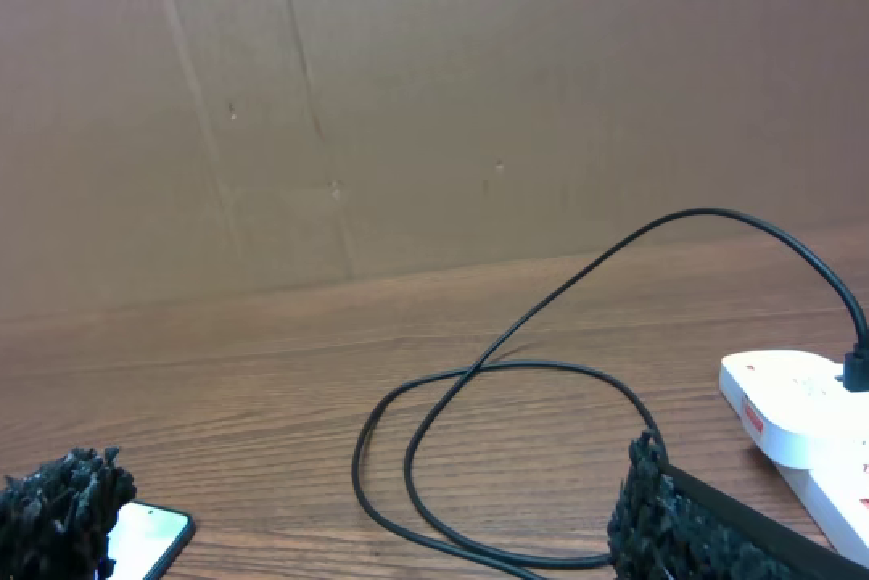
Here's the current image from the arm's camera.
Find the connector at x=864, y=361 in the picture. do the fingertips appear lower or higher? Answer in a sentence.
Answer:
The fingertips are lower in the picture.
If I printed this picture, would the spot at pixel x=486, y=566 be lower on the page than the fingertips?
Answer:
Yes.
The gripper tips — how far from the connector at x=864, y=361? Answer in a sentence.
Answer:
The separation between the fingertips and the connector at x=864, y=361 measures 28.1 cm.
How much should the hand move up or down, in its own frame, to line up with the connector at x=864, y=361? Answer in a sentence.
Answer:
In the gripper's own frame, the vertical correction needed to align with the connector at x=864, y=361 is 6.4 cm down.
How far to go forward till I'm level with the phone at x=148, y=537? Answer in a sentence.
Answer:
Counting only the direction the gripper points, the phone at x=148, y=537 is ahead of the jaw tips by 16.3 cm.
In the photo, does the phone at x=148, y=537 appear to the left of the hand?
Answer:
Yes.
